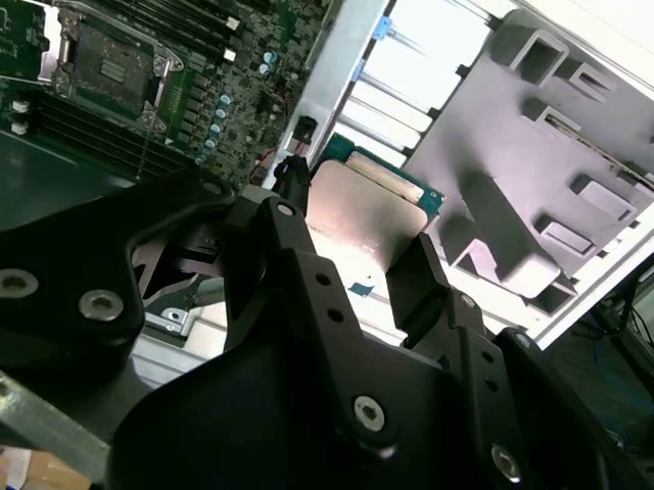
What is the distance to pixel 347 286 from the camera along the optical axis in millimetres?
162

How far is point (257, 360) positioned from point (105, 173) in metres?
0.36

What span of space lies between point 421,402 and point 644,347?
147.8 cm

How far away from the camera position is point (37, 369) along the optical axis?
2.33 inches

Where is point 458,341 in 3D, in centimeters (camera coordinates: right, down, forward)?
(3.3, 2.4, 9.9)

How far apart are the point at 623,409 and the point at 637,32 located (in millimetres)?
2015

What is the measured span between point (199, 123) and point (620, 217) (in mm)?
388

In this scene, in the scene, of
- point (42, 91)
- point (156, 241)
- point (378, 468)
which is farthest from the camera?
point (42, 91)

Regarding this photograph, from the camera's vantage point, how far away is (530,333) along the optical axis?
470 millimetres

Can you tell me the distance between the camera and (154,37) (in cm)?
31.0

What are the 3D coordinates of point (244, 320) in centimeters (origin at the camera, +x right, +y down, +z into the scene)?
(-2.0, 1.9, 10.0)

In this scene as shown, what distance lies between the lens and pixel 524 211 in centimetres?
38.4

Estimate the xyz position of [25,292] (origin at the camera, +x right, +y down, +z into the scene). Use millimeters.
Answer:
(-46, 8, 61)

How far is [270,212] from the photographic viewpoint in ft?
0.36

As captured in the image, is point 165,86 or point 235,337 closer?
point 235,337

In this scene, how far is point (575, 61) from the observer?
11.81 inches

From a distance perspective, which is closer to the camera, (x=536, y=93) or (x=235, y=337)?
(x=235, y=337)

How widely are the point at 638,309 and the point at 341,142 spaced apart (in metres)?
1.57

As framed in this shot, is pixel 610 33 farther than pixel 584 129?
No

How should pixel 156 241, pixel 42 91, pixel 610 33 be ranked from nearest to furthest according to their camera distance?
pixel 156 241 → pixel 610 33 → pixel 42 91

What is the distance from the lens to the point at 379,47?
0.32m

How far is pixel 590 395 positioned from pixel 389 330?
1.72 metres

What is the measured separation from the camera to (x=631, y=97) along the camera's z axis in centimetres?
32.5
